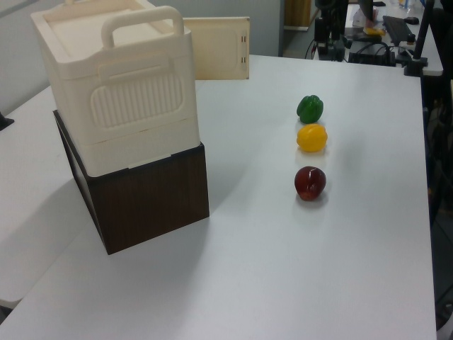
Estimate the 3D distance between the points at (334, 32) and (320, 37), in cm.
11.7
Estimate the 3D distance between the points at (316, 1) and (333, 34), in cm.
13.9
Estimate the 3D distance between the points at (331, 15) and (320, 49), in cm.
8.8
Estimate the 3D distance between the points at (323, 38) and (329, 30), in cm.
3.4
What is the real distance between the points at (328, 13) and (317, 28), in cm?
4.9
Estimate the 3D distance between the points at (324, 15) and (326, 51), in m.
0.091
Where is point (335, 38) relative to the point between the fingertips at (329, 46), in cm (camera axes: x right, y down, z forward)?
2.2, -2.9, 2.4
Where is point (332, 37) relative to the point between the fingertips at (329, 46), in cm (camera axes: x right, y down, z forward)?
1.4, -3.3, 2.6
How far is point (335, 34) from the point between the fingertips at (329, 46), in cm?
4.6
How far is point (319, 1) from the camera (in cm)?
108.8
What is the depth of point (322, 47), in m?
1.140
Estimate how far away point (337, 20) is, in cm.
116.2
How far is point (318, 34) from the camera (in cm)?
113.1
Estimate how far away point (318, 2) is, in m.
1.094
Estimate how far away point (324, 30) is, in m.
1.093
